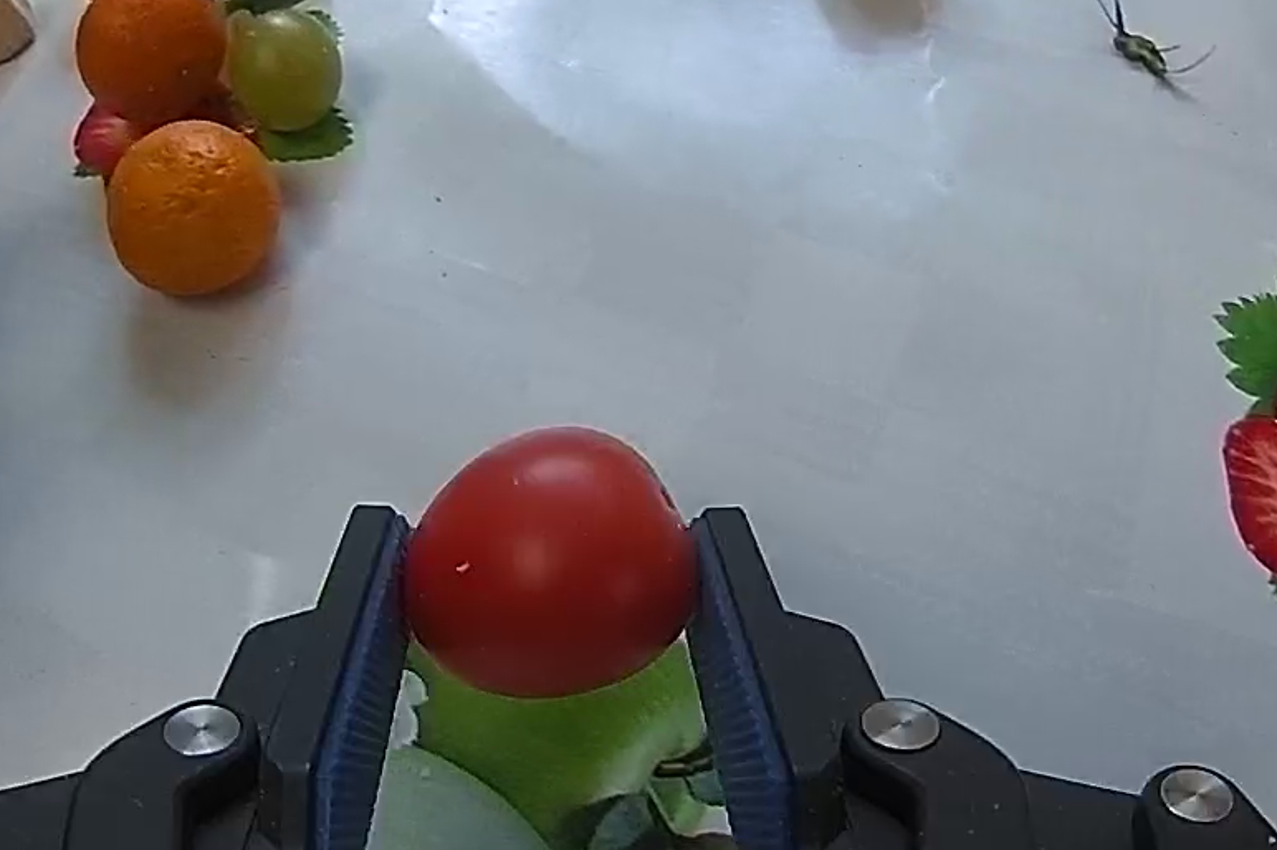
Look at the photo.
Query: To find the red tomato near (556, 564) in the image after spotting the orange near (187, 191), should I look left or right?
Result: Right.
Query: If the camera wanted to lean toward the green grape near (280, 57), which way would it lean, left or right?
Result: Left.
Query: From the viewpoint of someone looking back toward the camera, is the green grape near (280, 57) left of the red tomato near (556, 564)?
Result: No.
Query: If the robot collected items in top-down order as shown in the photo, which of the orange near (187, 191) or the red tomato near (556, 564) would be collected later?
Result: The red tomato.
Query: Turn the image upside down: which of the green grape near (280, 57) or the red tomato near (556, 564) would now appear lower?
Result: The green grape.
Query: Which fits the blank to make this true, farther from or closer to: 'the red tomato near (556, 564) is ___ the camera than the green grape near (280, 57)'?
Result: Closer to.
